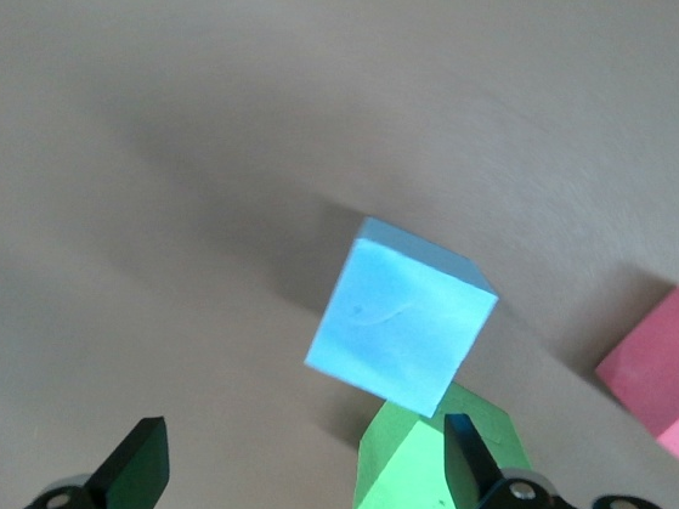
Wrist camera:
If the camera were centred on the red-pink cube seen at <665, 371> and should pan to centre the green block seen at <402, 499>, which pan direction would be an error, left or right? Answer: Right
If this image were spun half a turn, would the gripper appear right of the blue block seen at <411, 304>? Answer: Yes
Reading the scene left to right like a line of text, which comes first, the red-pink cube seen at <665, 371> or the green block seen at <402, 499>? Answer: The green block
